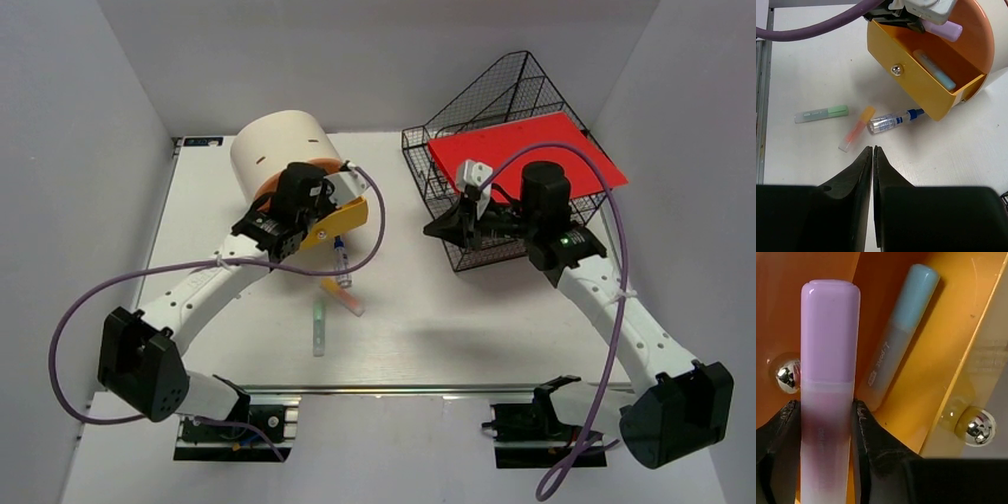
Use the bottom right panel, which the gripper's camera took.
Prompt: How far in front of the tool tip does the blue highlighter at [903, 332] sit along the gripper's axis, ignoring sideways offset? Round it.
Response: approximately 8 centimeters

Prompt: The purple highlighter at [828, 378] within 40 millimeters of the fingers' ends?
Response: yes

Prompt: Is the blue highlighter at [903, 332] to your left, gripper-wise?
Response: no

